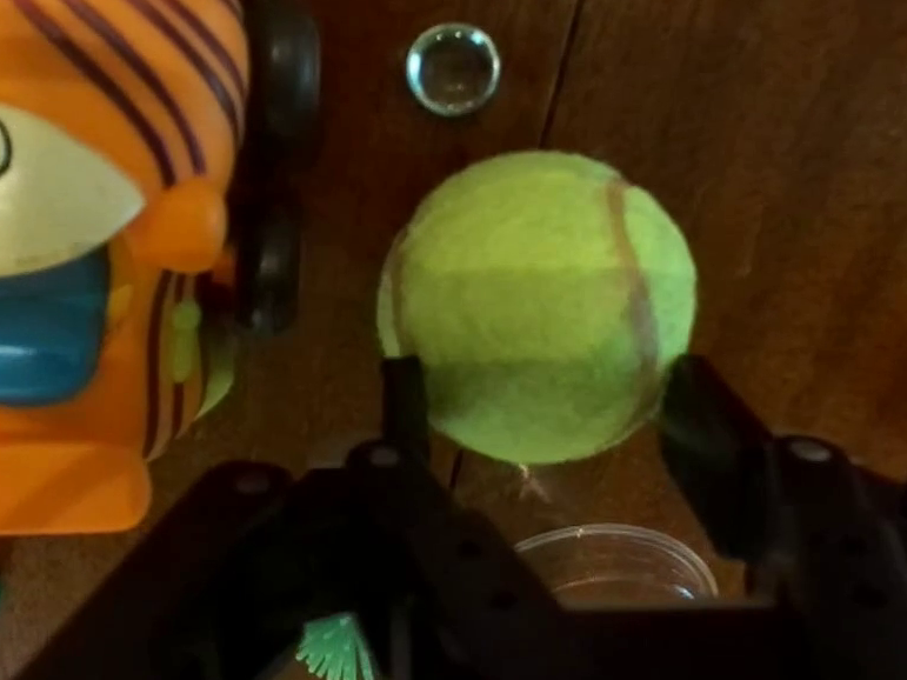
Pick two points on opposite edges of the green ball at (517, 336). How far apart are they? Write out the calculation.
Actual size ≈ 5.7 cm
Edge pixels: (461, 444), (608, 166)
Size in pixels = √((608 − 461)² + (444 − 166)²) = 314 px
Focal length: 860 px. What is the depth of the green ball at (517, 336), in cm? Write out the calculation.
Depth = focal length × actual size ÷ size in pixels = 860 × 5.7 ÷ 314 = 15.6 cm
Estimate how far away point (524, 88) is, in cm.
18.6
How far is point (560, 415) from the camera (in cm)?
15.1
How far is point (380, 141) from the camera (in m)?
0.19
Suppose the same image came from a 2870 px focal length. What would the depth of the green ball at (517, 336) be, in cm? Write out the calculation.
Depth = focal length × actual size ÷ size in pixels = 2870 × 5.7 ÷ 314 = 52.1 cm
